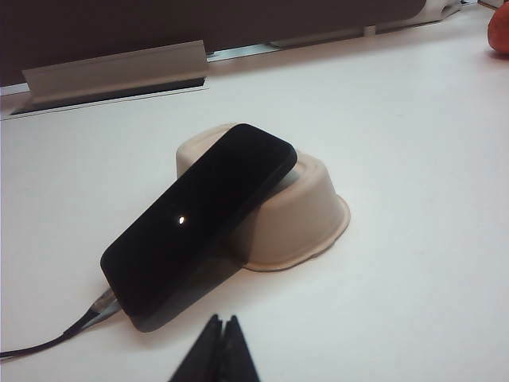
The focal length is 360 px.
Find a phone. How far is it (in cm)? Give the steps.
Position in the image: (169, 259)
Edges: (122, 307), (290, 144)
Apparent size = √((290 - 122)² + (307 - 144)²) = 234 px
Real size ≈ 16.3 cm
Distance from the camera = focal length × real size / apparent size = 360 × 16.3 / 234 = 25.1 cm
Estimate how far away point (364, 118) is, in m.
0.446
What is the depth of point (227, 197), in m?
0.260
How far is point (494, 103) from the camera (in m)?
0.425
